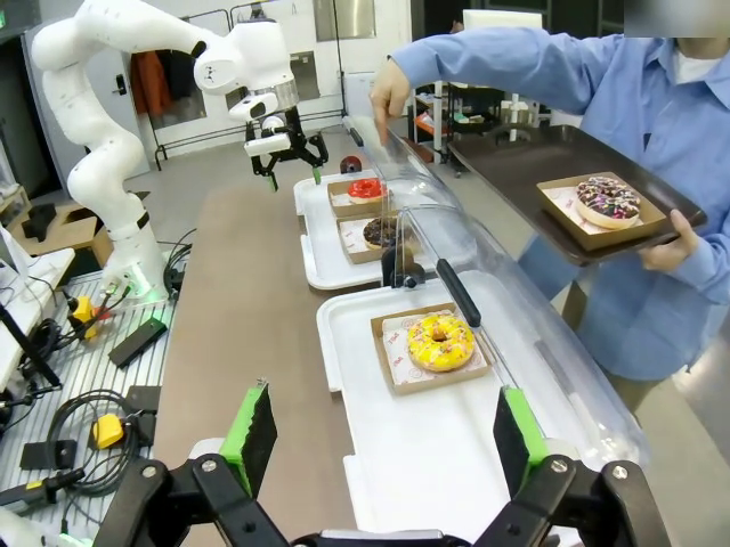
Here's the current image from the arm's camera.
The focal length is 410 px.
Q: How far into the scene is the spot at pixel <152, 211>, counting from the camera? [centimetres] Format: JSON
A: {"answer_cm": 298.4}
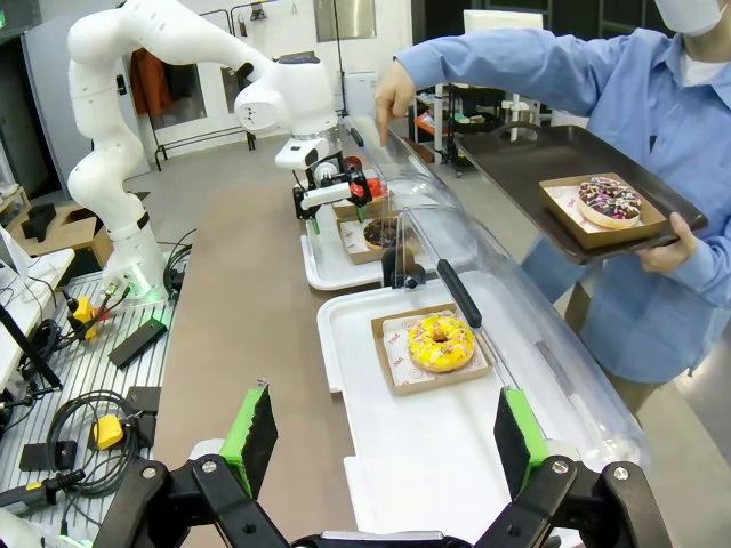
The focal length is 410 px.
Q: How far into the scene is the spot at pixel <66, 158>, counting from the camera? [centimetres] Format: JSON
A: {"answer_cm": 327.8}
